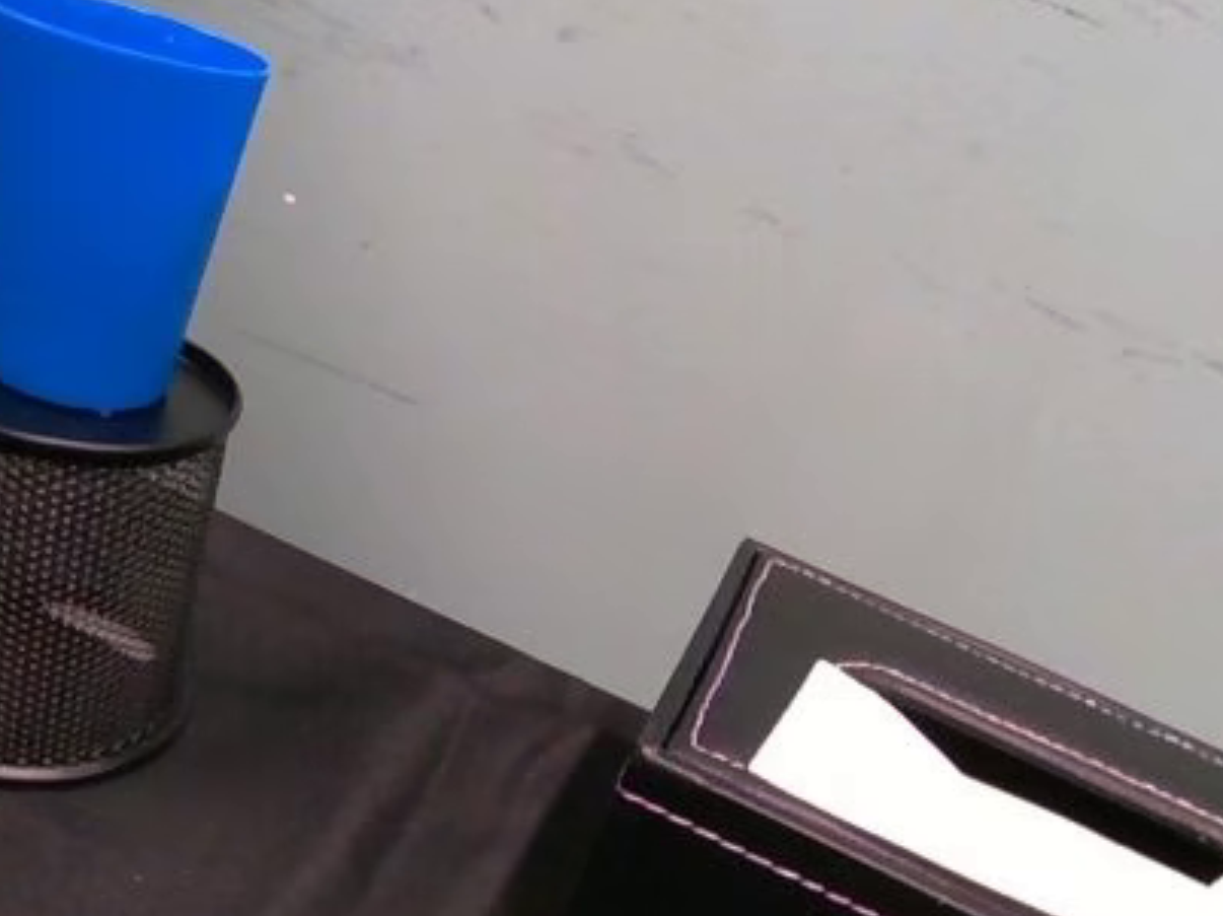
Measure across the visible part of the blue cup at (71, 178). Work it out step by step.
Actual size ≈ 9.4 cm
Edge pixels: (6, 385), (127, 5)
Size in the image = √((127 - 6)² + (385 - 5)²) = 399 px
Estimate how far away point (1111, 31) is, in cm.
55.5
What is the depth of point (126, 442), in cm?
26.4
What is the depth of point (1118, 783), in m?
0.281
